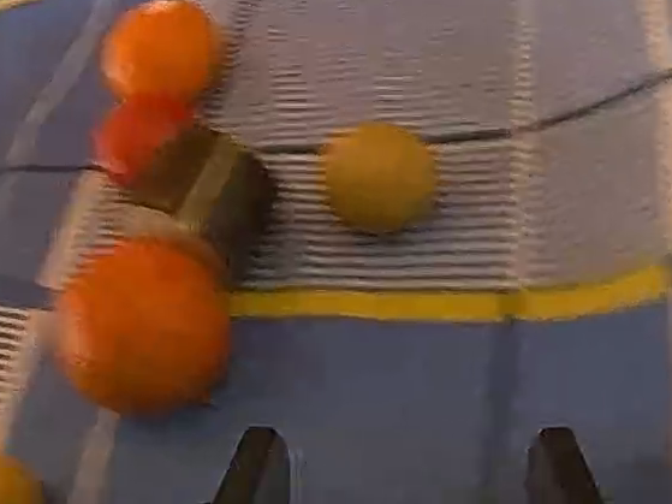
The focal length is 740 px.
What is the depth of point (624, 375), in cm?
13.3
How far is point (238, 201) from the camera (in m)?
0.16
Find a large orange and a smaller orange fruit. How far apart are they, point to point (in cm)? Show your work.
Large orange: at (144, 319), depth ≈ 14.4 cm
Smaller orange fruit: at (165, 47), depth ≈ 20.3 cm
Gap across the image ≈ 7.5 cm
Depth gap = 20.3 - 14.4 = 5.9 cm
Total distance = √(gap across the image² + depth gap²) = √(7.5² + 5.9²) = 9.5 cm
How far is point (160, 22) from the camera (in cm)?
20.6
